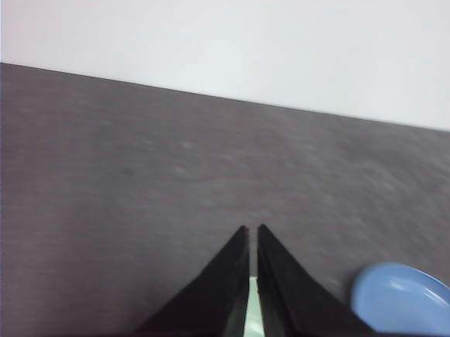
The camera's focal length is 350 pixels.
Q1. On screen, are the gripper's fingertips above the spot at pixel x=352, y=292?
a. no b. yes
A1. b

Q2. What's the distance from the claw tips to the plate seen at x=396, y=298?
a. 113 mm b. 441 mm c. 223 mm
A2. b

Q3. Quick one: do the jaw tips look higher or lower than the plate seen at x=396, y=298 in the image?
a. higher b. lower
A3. a

